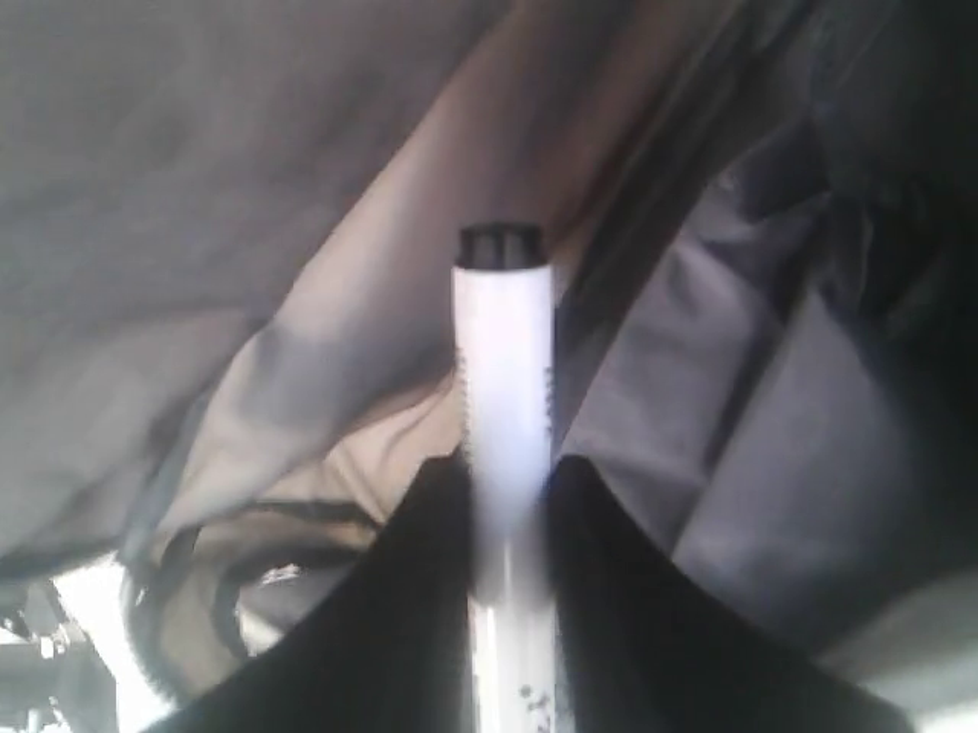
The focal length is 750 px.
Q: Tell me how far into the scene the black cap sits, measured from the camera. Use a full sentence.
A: The black cap appears at a camera distance of 10.2 cm.
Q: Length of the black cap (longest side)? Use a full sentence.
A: At its longest, the black cap measures roughly 1.2 cm.
